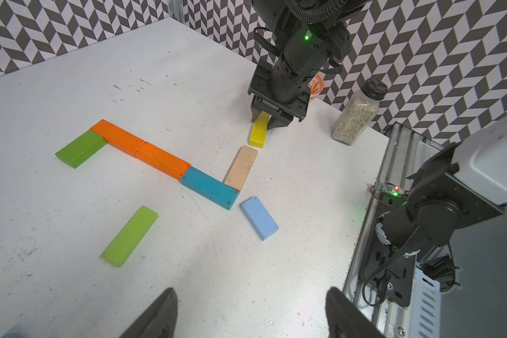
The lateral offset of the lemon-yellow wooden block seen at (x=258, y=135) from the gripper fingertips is 3.1 cm right.
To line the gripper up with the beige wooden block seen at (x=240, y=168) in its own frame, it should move 0.4 cm left and 4.8 cm down.
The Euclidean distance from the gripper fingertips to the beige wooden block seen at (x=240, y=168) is 25.4 cm.
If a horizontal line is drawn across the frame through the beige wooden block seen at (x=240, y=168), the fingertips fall below it.
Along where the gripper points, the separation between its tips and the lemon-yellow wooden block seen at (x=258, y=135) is 31.6 cm.
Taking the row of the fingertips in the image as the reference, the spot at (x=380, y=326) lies below it.
